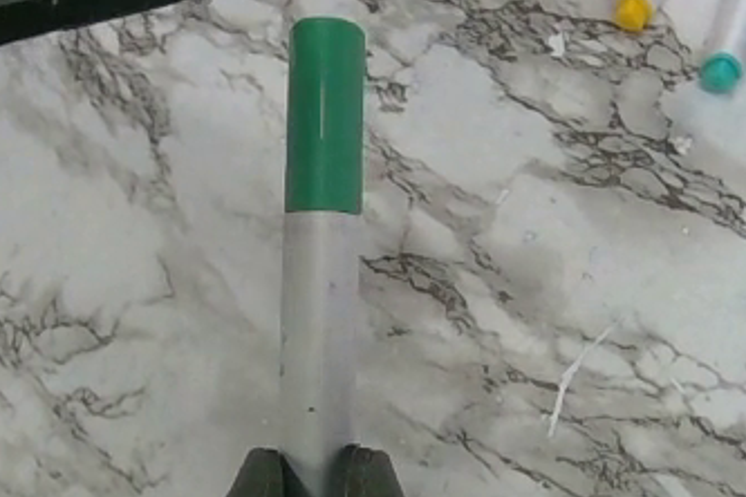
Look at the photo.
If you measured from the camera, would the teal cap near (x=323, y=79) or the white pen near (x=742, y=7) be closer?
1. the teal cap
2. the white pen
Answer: 1. the teal cap
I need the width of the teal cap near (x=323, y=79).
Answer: 1.2 centimeters
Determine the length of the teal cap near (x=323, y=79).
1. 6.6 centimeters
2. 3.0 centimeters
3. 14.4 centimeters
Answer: 2. 3.0 centimeters
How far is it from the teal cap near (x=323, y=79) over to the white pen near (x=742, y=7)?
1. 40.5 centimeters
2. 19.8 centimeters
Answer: 2. 19.8 centimeters
